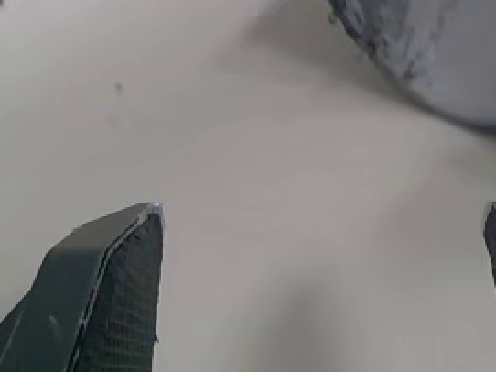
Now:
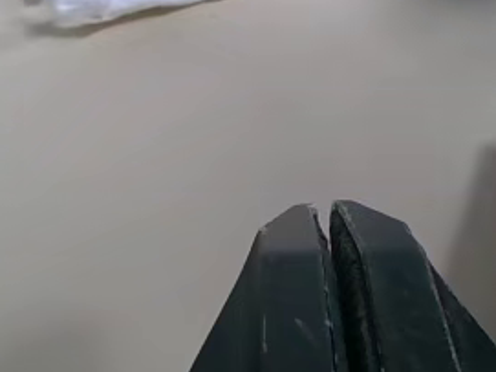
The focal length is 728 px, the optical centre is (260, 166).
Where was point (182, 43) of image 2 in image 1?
out of view
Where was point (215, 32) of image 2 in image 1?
out of view
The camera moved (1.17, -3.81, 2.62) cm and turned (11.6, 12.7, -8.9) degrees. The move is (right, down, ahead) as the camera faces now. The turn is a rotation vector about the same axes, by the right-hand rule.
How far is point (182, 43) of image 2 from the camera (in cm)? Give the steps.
Match in image 1: out of view, so can't triangulate
Depth ≈ 25.6 cm
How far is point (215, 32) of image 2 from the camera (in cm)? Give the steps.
Match in image 1: out of view, so can't triangulate
Depth ≈ 26.3 cm
